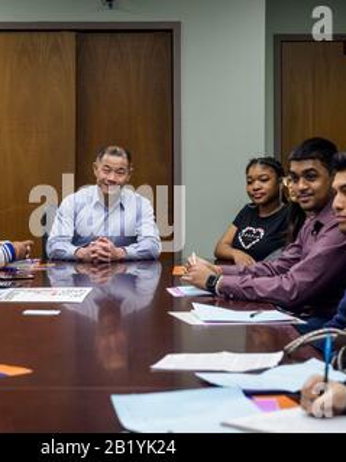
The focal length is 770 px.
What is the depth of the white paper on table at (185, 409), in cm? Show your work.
Opposite edges: (114, 409), (260, 410)
Actual size ≈ 24.3 cm
Size in the image = sqrt((260 - 114)^2 + (410 - 409)^2) = 146 px
Distance from the camera = focal length * actual size / size in the image = 770 * 24.3 / 146 = 128.2 cm
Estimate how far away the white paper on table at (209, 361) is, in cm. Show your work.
Opposite edges: (154, 363), (280, 361)
Actual size ≈ 27.1 cm
Size in the image = sqrt((280 - 154)^2 + (363 - 361)^2) = 126 px
Distance from the camera = focal length * actual size / size in the image = 770 * 27.1 / 126 = 165.6 cm
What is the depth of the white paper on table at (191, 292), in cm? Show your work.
Opposite edges: (168, 293), (209, 292)
Actual size ≈ 15.6 cm
Size in the image = sqrt((209 - 168)^2 + (293 - 292)^2) = 41 px
Distance from the camera = focal length * actual size / size in the image = 770 * 15.6 / 41 = 293.0 cm
